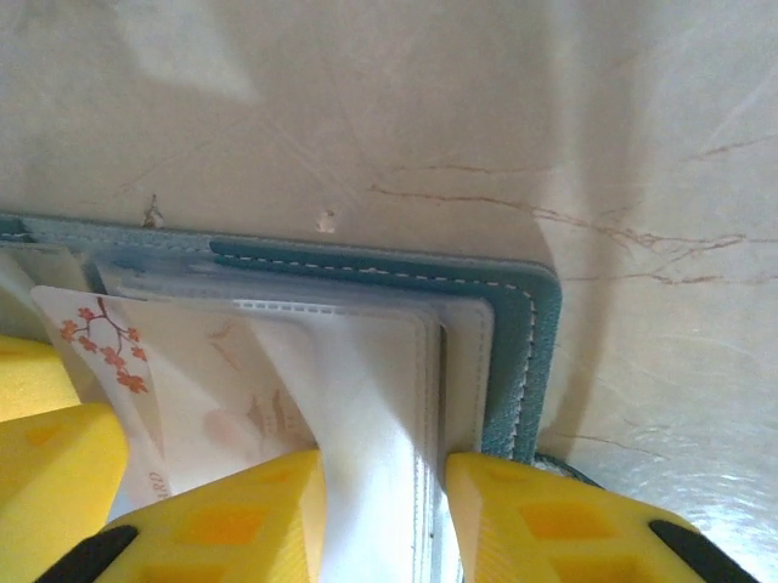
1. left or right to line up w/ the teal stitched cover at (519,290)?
right
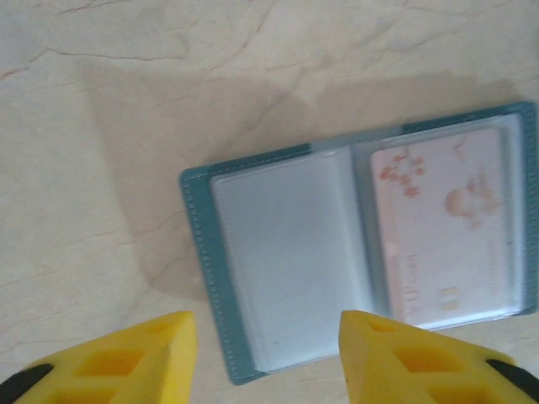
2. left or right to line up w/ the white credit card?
right
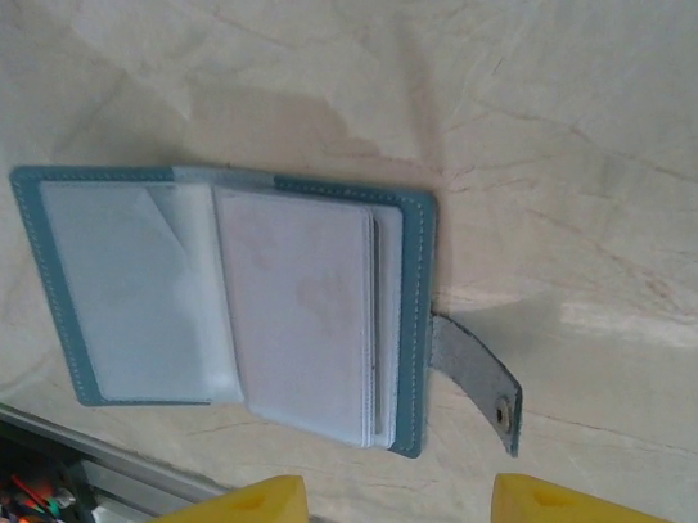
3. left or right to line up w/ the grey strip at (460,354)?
right
